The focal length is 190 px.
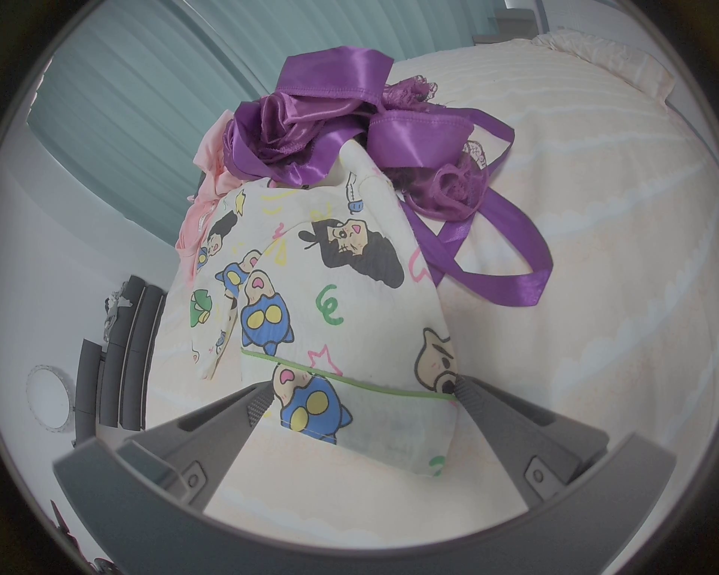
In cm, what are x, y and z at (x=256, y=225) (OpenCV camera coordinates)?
(-7.2, -4.3, 12.3)

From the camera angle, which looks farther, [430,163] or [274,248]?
[274,248]

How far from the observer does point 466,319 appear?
0.086 m

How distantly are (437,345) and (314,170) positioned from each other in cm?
13.2

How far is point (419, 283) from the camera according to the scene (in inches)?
3.62

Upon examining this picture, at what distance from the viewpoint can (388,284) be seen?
3.75 inches

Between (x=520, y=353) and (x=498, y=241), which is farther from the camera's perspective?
(x=498, y=241)

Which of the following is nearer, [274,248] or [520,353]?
[520,353]

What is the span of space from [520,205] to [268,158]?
186 millimetres

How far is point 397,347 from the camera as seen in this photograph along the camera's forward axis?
8.6 centimetres

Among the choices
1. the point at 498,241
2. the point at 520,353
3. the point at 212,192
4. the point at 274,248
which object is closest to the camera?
the point at 520,353

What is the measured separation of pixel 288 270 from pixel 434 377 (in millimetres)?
98

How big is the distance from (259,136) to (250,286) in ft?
0.417

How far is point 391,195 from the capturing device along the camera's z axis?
0.103 metres

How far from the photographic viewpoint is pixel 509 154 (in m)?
0.111

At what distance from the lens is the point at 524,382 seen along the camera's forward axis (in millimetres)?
62

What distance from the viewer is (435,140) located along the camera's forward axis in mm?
87

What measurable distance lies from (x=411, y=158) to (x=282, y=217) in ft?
0.285

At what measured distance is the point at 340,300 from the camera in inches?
3.88

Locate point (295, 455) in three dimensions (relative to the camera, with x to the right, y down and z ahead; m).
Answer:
(-0.037, 0.100, 0.089)

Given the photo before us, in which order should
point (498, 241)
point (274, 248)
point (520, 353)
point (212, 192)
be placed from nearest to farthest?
point (520, 353)
point (498, 241)
point (274, 248)
point (212, 192)

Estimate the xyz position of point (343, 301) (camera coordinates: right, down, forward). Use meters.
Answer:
(-0.008, 0.007, 0.098)

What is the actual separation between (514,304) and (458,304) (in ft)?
0.091
